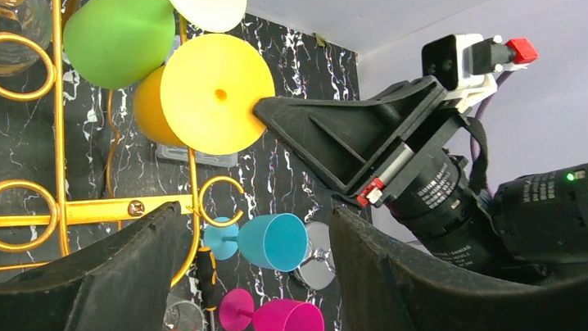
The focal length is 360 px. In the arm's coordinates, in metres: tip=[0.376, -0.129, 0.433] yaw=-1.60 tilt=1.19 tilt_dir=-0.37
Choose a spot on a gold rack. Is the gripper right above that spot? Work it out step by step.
Gold rack: at (102, 210)
Where the gripper would land: (52, 226)
Error right in the image ≈ -0.035 m (measured in the arm's xy plane; from this camera angle, the point appears right of the landing spot)
Error up in the image ≈ 0.003 m
Image right, in the arm's axes = (cos(yaw), sin(yaw)) = (cos(-1.60), sin(-1.60)) = (-0.029, -1.000)
Image up, in the arm's axes = (-sin(yaw), cos(yaw)) = (1.000, -0.029)
Move = error right × image right + error up × image up = -0.035 × (-0.029, -1.000) + 0.003 × (1.000, -0.029) = (0.004, 0.035) m
New position = tip + move = (0.376, -0.129) + (0.004, 0.035) = (0.380, -0.094) m
Length of the move = √(0.004² + 0.035²) = 0.035 m
Lined up (within 0.02 m)? 0.035 ≥ 0.02, so no
